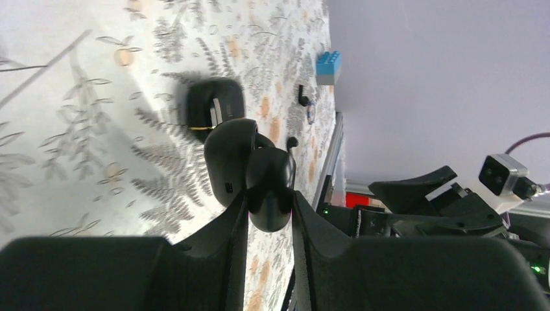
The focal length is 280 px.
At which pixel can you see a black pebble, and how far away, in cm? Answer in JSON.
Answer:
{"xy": [214, 107], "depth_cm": 17.5}

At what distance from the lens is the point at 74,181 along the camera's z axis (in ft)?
0.39

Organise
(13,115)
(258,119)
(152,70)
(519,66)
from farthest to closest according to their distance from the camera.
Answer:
(519,66) → (258,119) → (152,70) → (13,115)

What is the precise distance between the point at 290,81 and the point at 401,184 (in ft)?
0.68

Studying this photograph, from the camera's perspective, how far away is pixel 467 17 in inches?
20.70

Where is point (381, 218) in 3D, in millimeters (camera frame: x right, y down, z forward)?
(195, 112, 518)

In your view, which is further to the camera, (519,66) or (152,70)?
(519,66)

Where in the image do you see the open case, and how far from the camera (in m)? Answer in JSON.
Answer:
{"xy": [227, 162], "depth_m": 0.133}

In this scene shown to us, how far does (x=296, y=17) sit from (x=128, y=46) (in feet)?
0.92

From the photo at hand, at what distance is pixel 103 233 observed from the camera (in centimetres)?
13.4

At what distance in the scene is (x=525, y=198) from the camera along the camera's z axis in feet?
1.07

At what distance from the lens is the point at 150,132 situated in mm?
155

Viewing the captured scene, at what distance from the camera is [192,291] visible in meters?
0.05

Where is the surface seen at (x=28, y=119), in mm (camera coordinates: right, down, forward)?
(-91, -14, 102)

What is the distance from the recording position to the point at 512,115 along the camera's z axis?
2.087 ft

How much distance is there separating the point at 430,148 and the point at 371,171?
19.0 cm

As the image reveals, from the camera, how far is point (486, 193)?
1.171ft

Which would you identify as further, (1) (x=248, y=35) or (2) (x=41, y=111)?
(1) (x=248, y=35)

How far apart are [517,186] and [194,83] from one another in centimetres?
38.1
